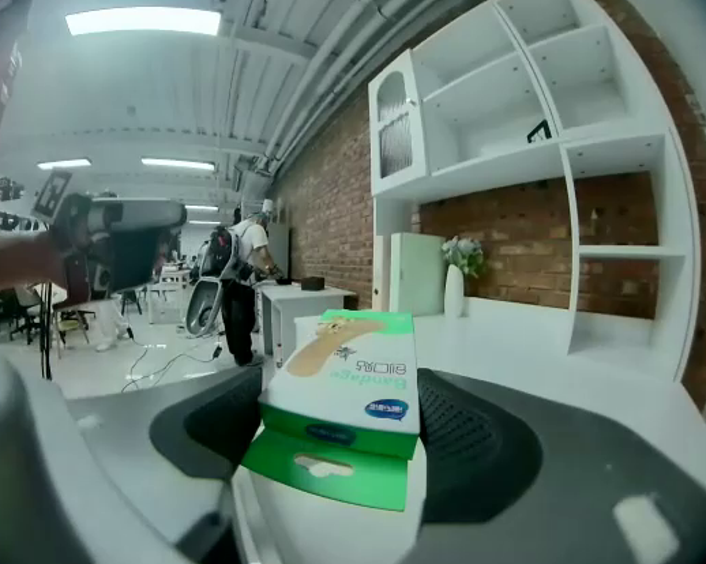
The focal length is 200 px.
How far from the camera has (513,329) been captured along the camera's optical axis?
613 mm

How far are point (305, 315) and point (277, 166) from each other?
2.822m

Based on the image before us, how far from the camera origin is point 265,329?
77.46 inches

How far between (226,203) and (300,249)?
10.748 feet

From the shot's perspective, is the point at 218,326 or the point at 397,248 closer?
the point at 397,248

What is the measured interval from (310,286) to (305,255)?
92.0 cm

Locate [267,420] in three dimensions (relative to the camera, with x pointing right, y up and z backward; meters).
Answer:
(-0.034, -0.057, -0.072)

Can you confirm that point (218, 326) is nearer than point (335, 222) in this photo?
No

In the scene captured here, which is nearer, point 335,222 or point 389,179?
point 389,179

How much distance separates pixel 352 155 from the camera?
153.0 centimetres

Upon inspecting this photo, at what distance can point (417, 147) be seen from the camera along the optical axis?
0.644 metres

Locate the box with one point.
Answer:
[348,387]

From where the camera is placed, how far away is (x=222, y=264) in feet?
4.918

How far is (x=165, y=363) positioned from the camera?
1.487 meters

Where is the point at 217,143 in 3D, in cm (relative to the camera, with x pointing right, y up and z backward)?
(-208.4, 214.6, -243.6)

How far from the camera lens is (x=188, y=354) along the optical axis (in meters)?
1.728

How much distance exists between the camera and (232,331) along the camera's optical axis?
161.9 centimetres

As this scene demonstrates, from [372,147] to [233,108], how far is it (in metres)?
2.491
